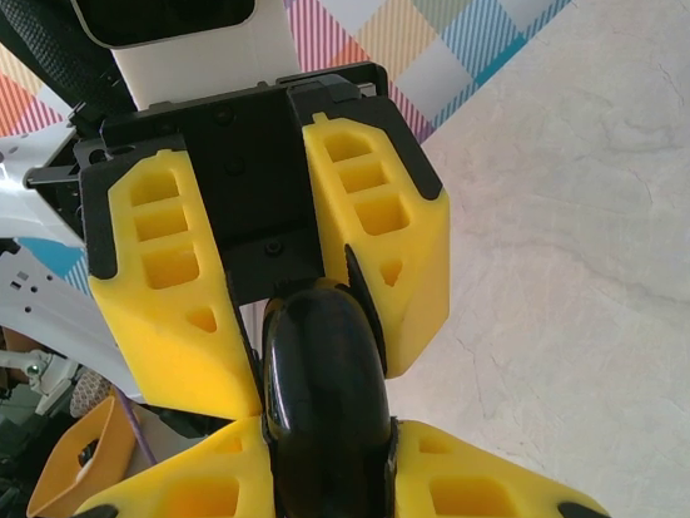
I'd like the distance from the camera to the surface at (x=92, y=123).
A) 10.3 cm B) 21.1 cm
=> B
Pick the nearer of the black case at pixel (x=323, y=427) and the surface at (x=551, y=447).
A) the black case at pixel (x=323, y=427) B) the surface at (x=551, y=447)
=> A
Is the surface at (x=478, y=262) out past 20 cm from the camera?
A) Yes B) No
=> A
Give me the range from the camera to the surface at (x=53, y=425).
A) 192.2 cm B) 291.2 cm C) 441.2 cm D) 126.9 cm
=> B
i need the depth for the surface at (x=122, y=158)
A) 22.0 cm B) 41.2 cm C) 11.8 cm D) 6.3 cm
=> C
